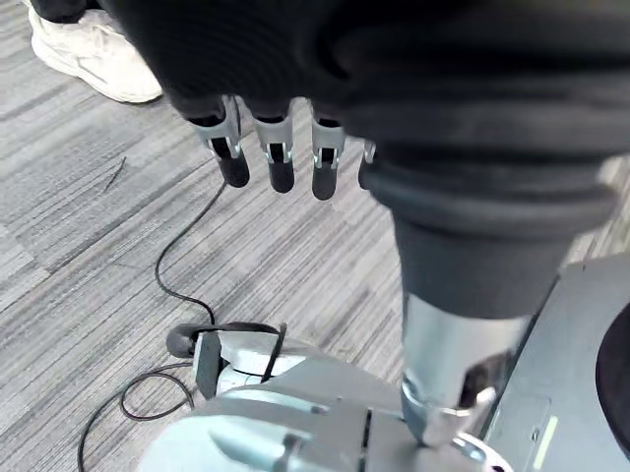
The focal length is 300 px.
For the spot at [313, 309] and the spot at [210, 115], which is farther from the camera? spot at [313, 309]
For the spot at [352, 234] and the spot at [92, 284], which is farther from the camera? spot at [352, 234]
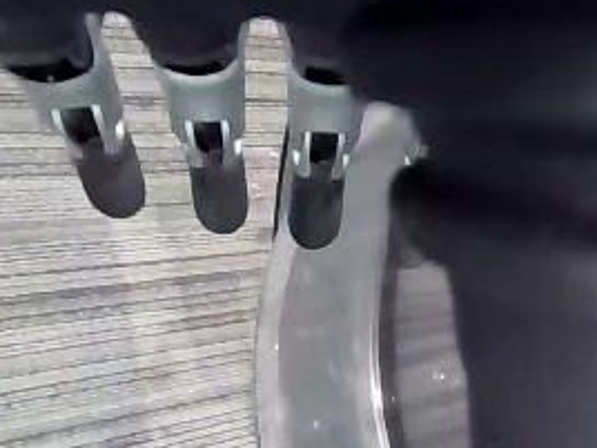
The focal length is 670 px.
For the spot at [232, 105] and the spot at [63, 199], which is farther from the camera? spot at [63, 199]
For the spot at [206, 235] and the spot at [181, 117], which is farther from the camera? spot at [206, 235]
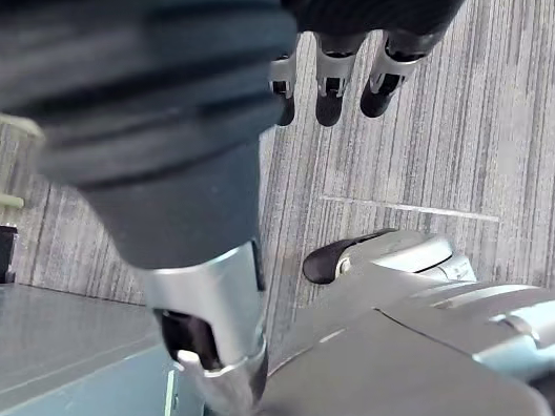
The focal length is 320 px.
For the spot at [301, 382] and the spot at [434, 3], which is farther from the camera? spot at [301, 382]
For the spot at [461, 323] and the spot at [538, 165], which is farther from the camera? spot at [538, 165]
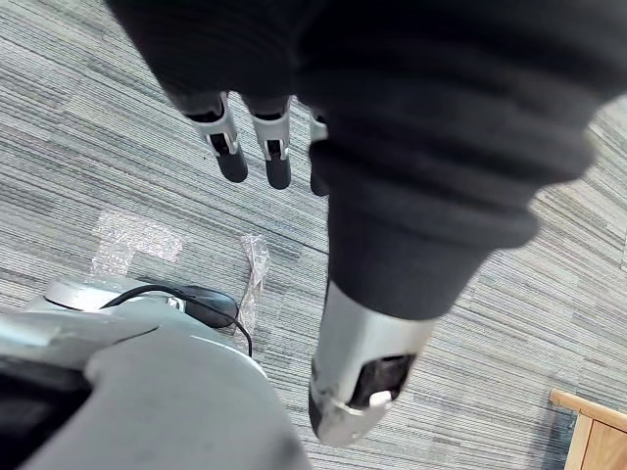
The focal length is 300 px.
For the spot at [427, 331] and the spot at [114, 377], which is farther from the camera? spot at [114, 377]
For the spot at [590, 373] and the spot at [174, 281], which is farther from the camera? spot at [590, 373]
